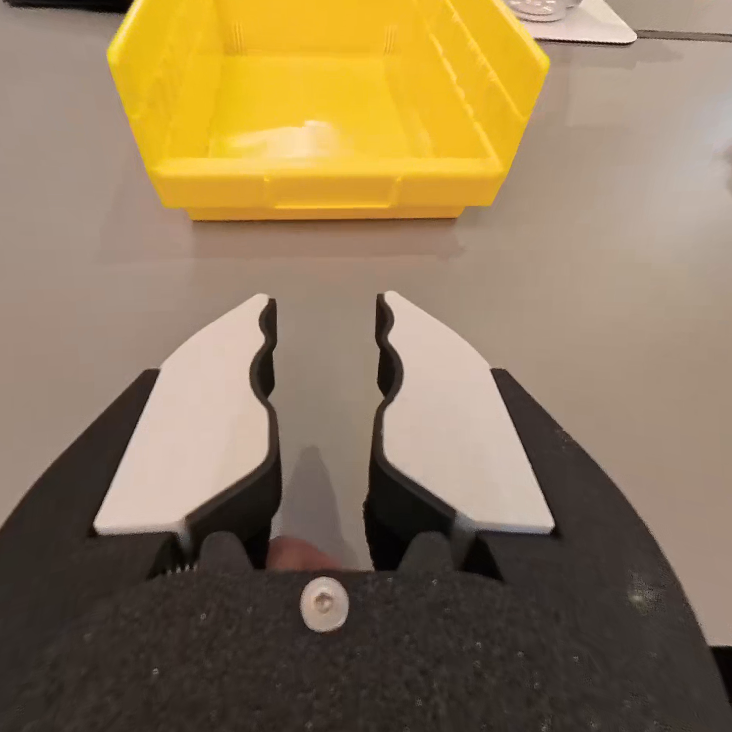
the depth at the spot at (454, 340)?
10.5cm.
In this picture, how far from the camera is the empty yellow box at pixel (318, 191)?
22.3cm.
What is the direct line distance between the spot at (641, 401) and the empty yellow box at pixel (318, 191)?
20.8cm.
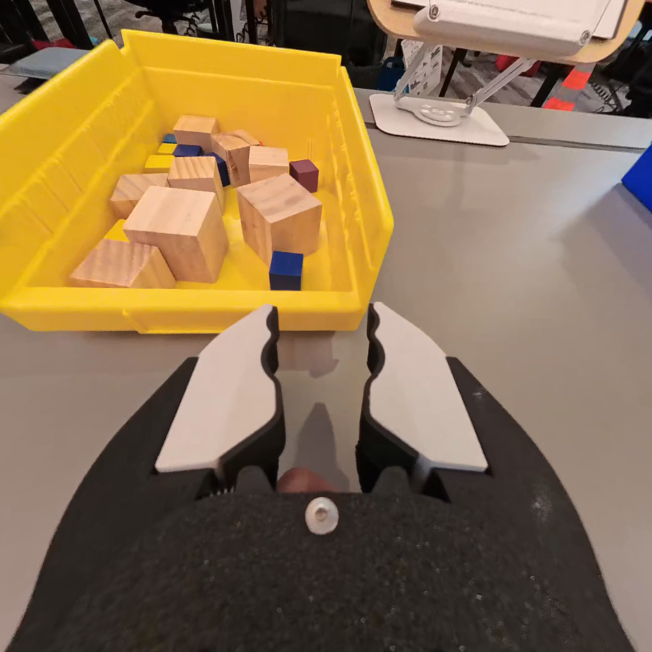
the depth at the shallow yellow plastic box at pixel (183, 310)?
16.0cm.
In this picture, how far from the camera is the smooth grey tabletop at pixel (494, 282)?
26.7cm.
What is the direct line distance between the smooth grey tabletop at pixel (494, 282) and the shallow yellow plastic box at pixel (183, 310)?
27.2cm.
